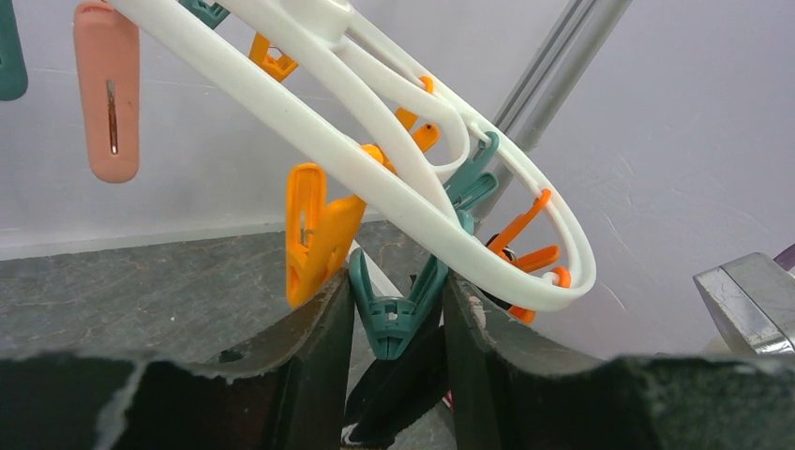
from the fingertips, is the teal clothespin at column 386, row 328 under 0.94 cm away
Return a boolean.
False

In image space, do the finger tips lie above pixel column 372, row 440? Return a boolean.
True

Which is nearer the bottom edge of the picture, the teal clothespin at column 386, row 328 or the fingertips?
The teal clothespin at column 386, row 328

